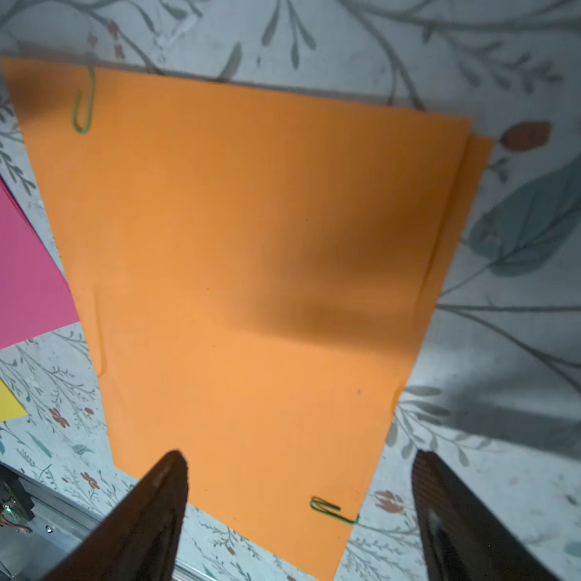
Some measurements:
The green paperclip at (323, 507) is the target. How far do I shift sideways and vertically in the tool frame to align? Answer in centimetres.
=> 0.8 cm right; 6.2 cm down
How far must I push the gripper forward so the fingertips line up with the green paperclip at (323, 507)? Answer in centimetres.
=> roughly 2.8 cm
